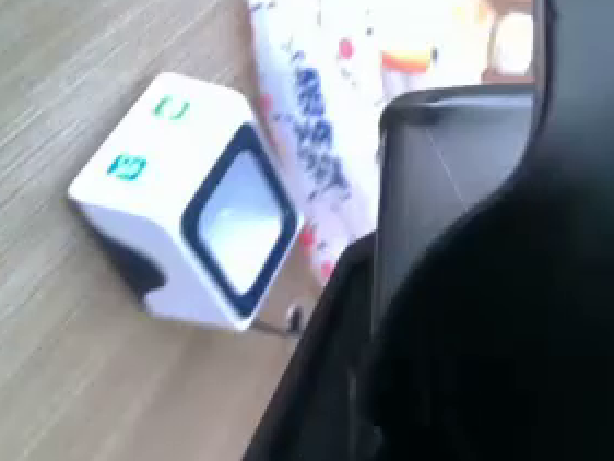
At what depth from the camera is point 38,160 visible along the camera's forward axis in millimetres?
355

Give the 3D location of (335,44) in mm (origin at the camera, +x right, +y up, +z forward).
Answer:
(20, 117, 467)

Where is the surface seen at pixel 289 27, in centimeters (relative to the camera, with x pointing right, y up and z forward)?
(-0.8, 13.0, 47.9)

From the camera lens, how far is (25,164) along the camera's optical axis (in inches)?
13.68

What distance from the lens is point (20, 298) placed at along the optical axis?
0.361m

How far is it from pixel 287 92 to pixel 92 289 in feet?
0.621

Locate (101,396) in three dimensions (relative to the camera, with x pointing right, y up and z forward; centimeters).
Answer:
(-11.7, -9.7, 43.6)

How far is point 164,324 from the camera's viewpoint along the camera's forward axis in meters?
0.483

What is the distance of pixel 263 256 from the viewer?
43.5 cm

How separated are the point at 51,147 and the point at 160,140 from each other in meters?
0.049

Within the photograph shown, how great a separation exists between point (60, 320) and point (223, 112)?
0.136 metres

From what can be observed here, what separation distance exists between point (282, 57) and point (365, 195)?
0.352 ft

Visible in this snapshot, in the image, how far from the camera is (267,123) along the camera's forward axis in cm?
53.9

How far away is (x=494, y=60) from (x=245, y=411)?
0.362 metres

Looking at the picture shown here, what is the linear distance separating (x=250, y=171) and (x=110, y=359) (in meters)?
0.138

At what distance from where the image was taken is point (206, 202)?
15.00 inches

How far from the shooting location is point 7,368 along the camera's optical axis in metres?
0.364

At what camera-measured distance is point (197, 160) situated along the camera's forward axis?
14.87 inches
